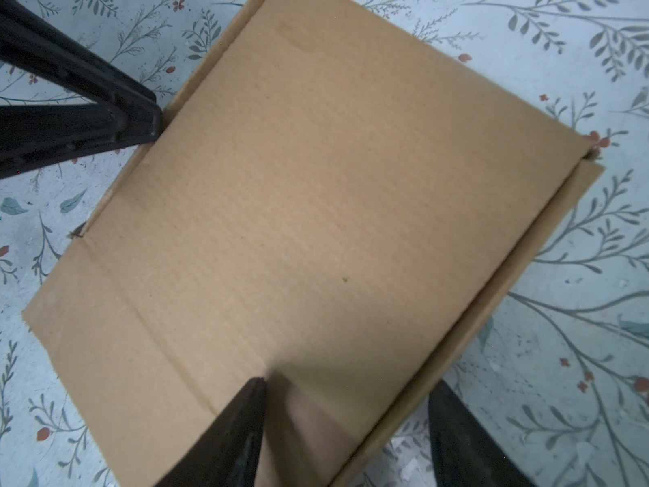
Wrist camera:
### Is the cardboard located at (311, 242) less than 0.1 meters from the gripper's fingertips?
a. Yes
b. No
a. Yes

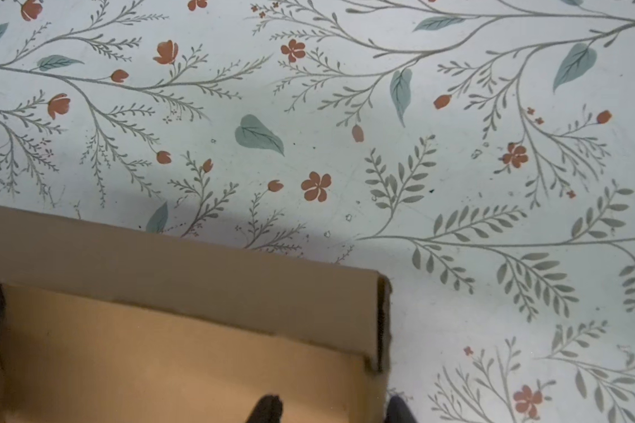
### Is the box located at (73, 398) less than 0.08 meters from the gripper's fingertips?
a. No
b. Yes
a. No

